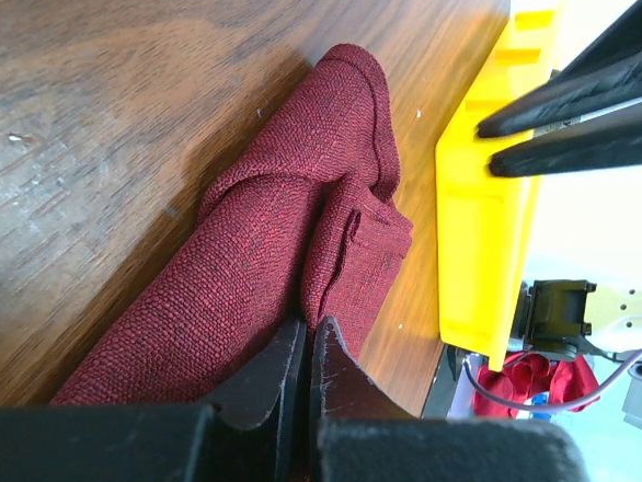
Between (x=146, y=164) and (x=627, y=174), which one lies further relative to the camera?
(x=627, y=174)

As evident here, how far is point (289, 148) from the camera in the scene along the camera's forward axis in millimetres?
116

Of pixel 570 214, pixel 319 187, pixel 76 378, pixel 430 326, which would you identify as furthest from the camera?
pixel 570 214

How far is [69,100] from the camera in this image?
79mm

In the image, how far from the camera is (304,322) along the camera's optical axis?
0.428 ft

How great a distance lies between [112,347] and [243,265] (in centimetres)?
3.4

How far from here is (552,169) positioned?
104 mm

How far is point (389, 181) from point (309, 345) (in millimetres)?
77

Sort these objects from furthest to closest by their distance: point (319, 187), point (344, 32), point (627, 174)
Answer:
point (627, 174) → point (344, 32) → point (319, 187)

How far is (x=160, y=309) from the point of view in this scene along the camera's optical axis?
91 mm

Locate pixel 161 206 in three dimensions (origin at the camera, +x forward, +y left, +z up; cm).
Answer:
(10.1, 3.7, 0.8)

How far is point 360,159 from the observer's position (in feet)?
0.478

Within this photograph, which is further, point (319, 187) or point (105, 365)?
point (319, 187)

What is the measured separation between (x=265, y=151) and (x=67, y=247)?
0.052 metres

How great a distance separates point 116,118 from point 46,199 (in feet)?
0.070

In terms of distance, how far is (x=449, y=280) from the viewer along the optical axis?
36.7 centimetres

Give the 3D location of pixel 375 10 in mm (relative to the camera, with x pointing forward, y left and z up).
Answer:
(185, -24, 100)

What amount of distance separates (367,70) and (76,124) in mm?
89

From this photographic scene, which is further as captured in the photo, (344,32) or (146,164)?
(344,32)

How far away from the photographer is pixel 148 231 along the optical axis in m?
0.099

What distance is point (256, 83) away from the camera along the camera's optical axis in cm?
12.4

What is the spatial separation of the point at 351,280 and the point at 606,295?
1.335 feet

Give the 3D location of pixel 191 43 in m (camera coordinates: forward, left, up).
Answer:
(0.102, 0.030, 0.046)
